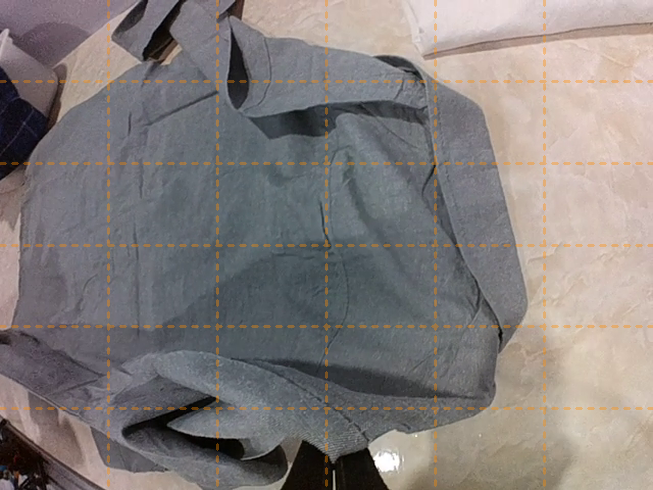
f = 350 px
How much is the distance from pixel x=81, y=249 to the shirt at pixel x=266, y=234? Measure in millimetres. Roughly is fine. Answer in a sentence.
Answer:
The shirt at pixel x=266, y=234 lies at a distance from pixel x=81, y=249 of about 254 mm.
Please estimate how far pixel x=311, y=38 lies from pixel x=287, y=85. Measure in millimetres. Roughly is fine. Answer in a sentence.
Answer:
The real-world distance between pixel x=311, y=38 and pixel x=287, y=85 is approximately 80 mm.
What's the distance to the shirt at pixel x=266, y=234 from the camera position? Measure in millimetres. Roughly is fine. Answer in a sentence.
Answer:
The depth of the shirt at pixel x=266, y=234 is 248 mm.
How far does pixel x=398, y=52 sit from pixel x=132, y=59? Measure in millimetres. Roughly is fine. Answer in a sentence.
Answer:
From pixel x=132, y=59 to pixel x=398, y=52 it is 358 mm.
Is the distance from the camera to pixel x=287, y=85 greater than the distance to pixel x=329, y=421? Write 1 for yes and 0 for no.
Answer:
1
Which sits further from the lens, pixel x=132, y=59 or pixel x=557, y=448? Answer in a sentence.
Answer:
Looking at pixel x=557, y=448 and pixel x=132, y=59, the one further back is pixel x=132, y=59.
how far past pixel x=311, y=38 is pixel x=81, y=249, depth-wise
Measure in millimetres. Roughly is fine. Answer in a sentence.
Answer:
The additional distance from the camera to pixel x=81, y=249, beyond pixel x=311, y=38, is 54 mm.
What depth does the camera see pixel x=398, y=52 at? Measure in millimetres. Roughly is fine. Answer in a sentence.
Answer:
The estimated depth of pixel x=398, y=52 from the camera is 248 mm.
